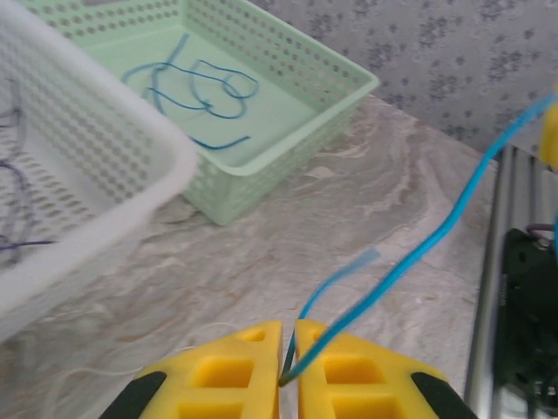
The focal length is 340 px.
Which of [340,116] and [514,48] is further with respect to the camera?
[514,48]

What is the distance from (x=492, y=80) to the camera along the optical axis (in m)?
0.515

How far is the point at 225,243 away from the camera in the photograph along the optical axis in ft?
0.993

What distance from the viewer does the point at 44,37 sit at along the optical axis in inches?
9.96

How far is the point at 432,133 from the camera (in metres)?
0.513

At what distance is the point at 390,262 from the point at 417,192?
0.122 m

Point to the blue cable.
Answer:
[419,249]

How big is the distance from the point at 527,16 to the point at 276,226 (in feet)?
1.474

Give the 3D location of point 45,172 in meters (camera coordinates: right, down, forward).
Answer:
(-0.208, -0.033, 0.296)

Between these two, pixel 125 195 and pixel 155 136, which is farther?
pixel 125 195

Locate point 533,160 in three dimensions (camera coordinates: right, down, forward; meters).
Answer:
(0.400, -0.080, 0.541)

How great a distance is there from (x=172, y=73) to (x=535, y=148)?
0.562 m

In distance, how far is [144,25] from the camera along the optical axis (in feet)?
1.553

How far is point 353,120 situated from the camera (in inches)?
18.95

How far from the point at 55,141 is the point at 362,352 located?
323 millimetres

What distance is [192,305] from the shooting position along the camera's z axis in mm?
261

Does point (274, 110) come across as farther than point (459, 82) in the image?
No

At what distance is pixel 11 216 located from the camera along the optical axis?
26.3cm
